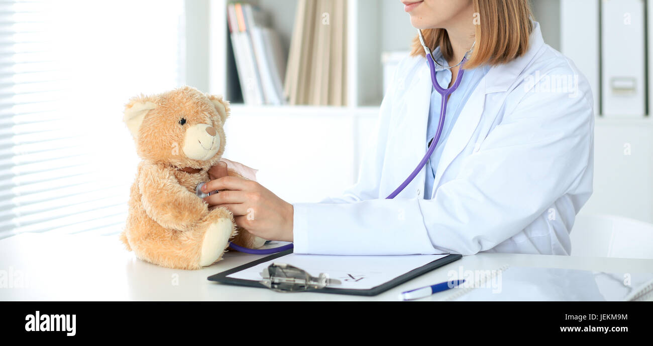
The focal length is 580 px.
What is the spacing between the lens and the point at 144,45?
6.90ft

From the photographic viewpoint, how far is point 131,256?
93 cm

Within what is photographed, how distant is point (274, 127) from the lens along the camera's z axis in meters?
2.39

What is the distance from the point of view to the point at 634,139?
2.04 m

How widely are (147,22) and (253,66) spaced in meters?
0.45

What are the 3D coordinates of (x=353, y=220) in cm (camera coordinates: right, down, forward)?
(4, 8, 95)

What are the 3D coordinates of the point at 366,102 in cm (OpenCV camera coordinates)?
(17, -30, 246)

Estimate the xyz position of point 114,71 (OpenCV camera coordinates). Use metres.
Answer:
(-0.71, -0.34, 1.94)

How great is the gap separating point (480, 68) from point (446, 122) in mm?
135

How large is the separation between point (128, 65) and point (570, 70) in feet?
4.84

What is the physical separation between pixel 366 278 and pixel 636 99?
1.68 metres

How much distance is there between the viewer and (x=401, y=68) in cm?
148

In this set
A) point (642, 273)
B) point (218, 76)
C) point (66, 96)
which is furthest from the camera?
point (218, 76)

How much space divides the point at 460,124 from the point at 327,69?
4.12 feet

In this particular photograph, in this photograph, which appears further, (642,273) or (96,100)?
(96,100)

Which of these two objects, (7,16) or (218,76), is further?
(218,76)

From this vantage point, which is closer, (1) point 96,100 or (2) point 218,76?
(1) point 96,100

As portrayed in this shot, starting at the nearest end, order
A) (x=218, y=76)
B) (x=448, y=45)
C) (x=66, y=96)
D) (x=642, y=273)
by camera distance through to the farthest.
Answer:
(x=642, y=273), (x=448, y=45), (x=66, y=96), (x=218, y=76)

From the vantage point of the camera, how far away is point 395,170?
4.37 ft

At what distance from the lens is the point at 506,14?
1196 mm

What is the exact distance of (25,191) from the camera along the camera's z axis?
5.37ft

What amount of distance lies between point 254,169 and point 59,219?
1.03 m

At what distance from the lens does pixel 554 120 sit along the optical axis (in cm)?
102
